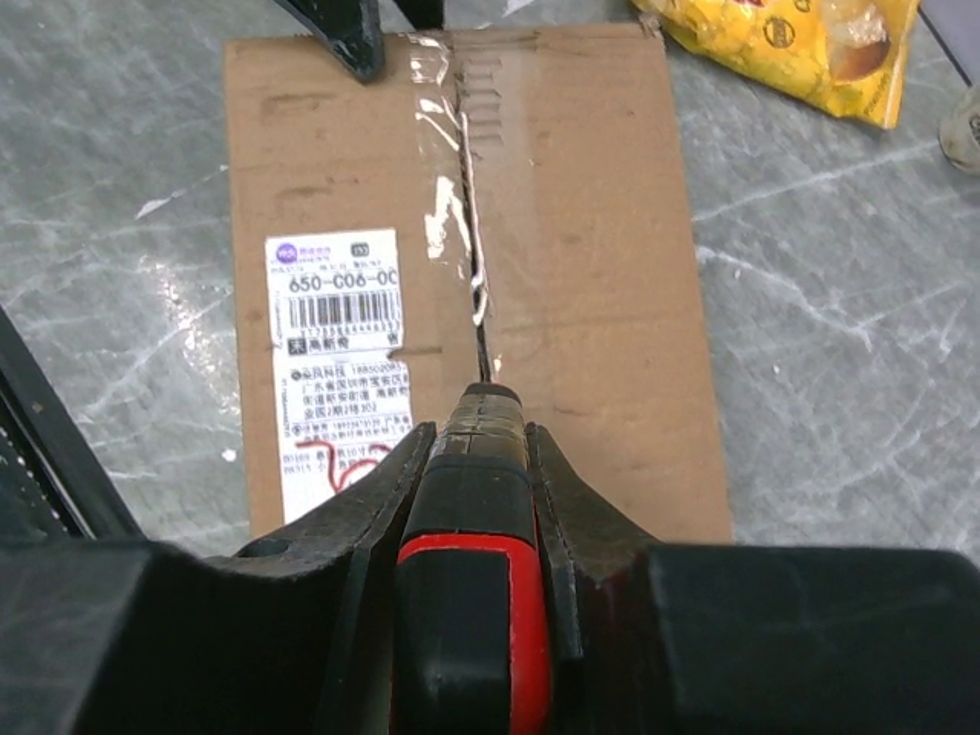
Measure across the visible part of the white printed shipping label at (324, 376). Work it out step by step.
True span ≈ 5.0 cm
Edges: (274, 380), (406, 371)
Span in pixels = √((406 - 274)² + (380 - 371)²) = 132 px
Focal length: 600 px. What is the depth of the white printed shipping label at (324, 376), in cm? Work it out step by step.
Distance = focal length × true span / span in pixels = 600 × 5.0 / 132 = 22.7 cm
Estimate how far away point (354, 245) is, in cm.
23.3
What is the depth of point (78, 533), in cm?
39.0
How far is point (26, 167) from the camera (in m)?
0.404
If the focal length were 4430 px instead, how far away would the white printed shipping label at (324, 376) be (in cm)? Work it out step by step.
Distance = focal length × true span / span in pixels = 4430 × 5.0 / 132 = 167.8 cm
